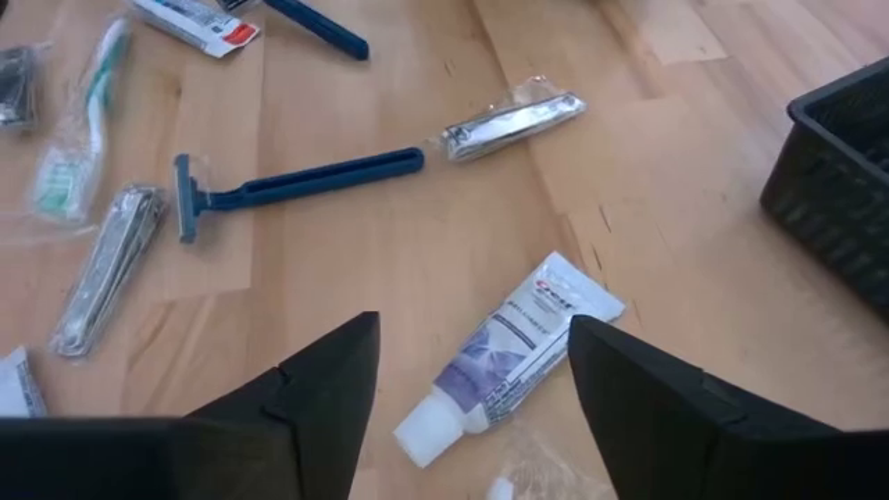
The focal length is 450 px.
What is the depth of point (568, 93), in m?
0.24
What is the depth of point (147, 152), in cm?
23.3
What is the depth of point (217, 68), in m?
0.27
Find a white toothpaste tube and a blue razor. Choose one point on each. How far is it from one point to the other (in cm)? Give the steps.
White toothpaste tube: at (507, 353), depth ≈ 15.5 cm
Blue razor: at (291, 181), depth ≈ 21.1 cm
Difference across the image ≈ 11.5 cm
Depth difference = 21.1 - 15.5 = 5.6 cm
Distance = √(difference across the image² + depth difference²) = √(11.5² + 5.6²) = 12.8 cm
